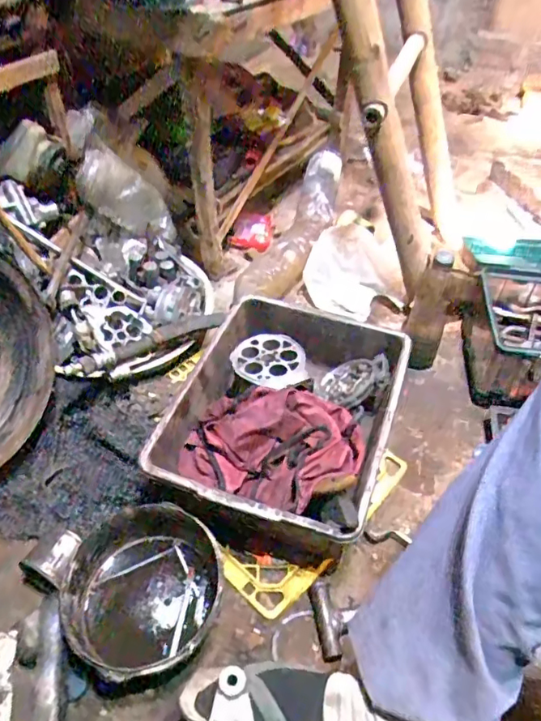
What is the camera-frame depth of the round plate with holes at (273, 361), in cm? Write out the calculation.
Edges: (230, 360), (306, 360)
Real size parallel to the image plane ≈ 12.2 cm
Size in pixels = 306 - 230 = 76 px
Focal length ≈ 530 px
Distance = focal length × real size / size in pixels = 530 × 12.2 / 76 = 85.1 cm
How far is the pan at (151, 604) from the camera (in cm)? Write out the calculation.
Edges: (142, 504), (142, 678)
Real size parallel to the image plane ≈ 22.3 cm
Size in pixels = 678 - 504 = 174 px
Distance = focal length × real size / size in pixels = 530 × 22.3 / 174 = 67.9 cm
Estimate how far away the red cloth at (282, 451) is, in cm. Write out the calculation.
Edges: (197, 422), (358, 476)
Real size parallel to the image plane ≈ 24.9 cm
Size in pixels = √((358 - 197)² + (476 - 422)²) = 170 px
Distance = focal length × real size / size in pixels = 530 × 24.9 / 170 = 77.6 cm
